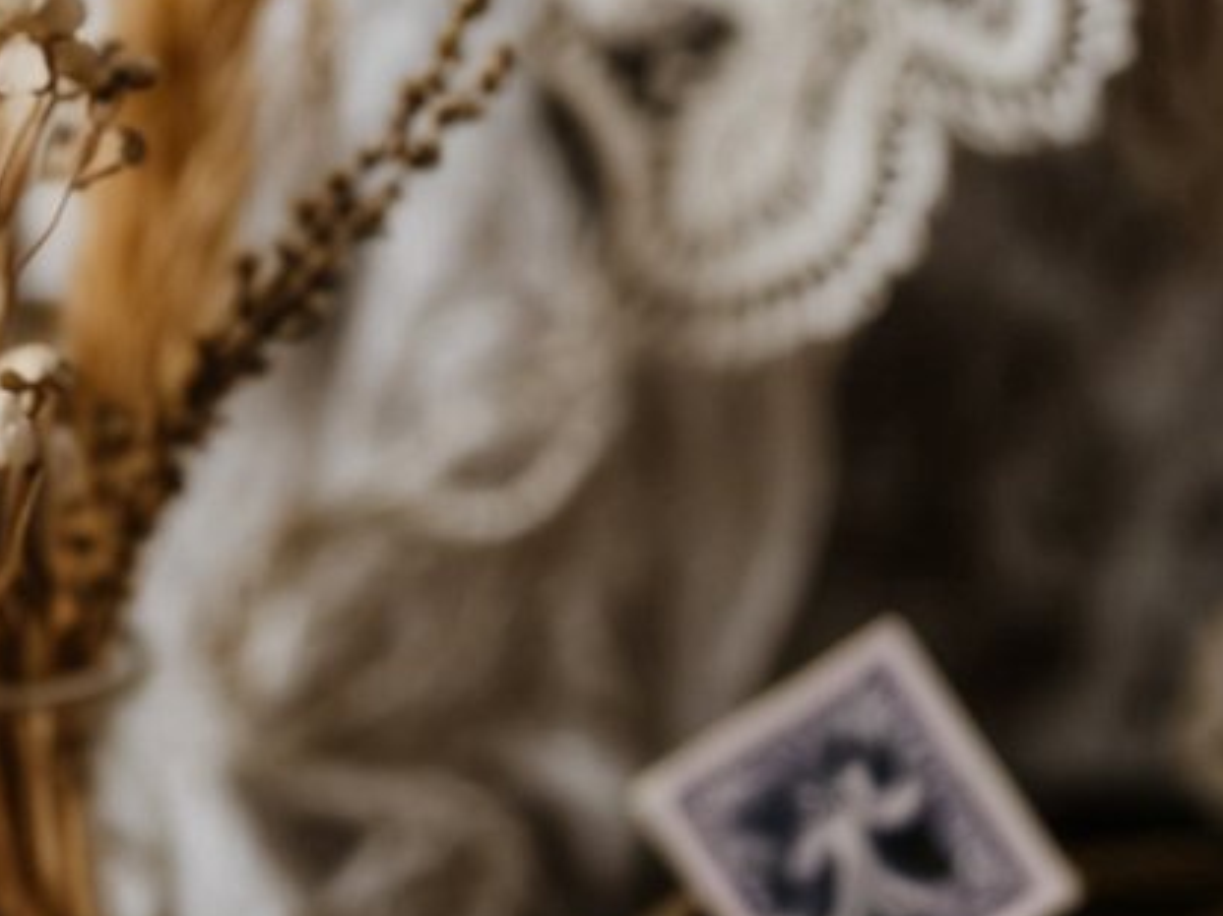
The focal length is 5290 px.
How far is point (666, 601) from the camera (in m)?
0.74
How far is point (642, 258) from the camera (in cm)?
68.6
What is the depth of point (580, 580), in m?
0.73
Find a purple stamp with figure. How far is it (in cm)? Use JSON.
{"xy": [855, 831], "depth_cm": 66.9}
